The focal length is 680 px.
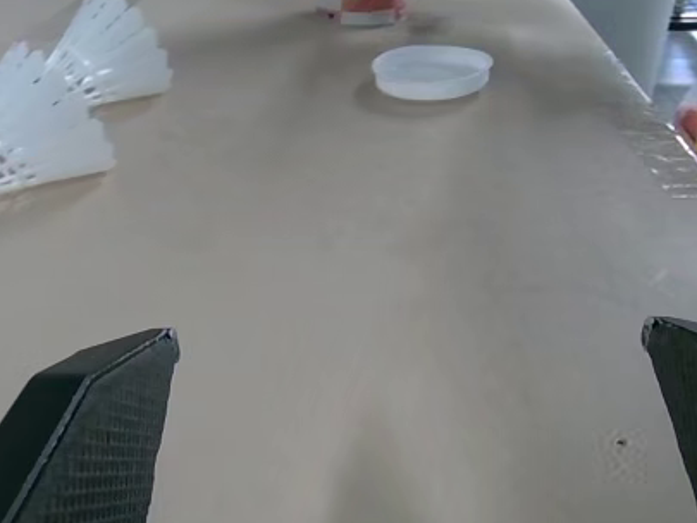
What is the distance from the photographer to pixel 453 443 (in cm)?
16.9

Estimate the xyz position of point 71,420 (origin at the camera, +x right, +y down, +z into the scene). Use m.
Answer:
(-0.028, 0.016, 0.070)

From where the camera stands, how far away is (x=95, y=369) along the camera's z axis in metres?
0.08

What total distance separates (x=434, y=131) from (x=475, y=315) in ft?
0.49

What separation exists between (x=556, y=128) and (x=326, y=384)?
210 millimetres

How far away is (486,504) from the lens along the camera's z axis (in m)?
0.15

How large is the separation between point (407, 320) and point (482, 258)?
0.148 ft

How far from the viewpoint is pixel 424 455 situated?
0.545ft

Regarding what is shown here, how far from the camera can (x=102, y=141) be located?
30.7 cm

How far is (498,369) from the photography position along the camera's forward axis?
0.19m

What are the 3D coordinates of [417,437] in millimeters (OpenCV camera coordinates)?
(18, 45, 171)

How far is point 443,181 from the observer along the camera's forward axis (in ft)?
0.95

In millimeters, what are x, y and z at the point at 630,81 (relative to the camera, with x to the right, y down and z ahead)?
(165, -105, 393)

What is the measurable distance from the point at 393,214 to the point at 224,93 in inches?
6.61

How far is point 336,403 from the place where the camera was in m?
0.18

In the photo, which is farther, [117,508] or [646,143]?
[646,143]

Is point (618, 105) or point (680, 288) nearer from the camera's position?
point (680, 288)

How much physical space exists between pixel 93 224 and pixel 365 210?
108mm

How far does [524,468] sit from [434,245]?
4.15 inches

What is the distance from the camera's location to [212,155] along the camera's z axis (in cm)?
32.2

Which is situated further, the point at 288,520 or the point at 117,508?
the point at 288,520

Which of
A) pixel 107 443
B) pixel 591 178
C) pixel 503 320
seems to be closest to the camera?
pixel 107 443

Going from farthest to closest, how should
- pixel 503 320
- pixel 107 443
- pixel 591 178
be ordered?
1. pixel 591 178
2. pixel 503 320
3. pixel 107 443
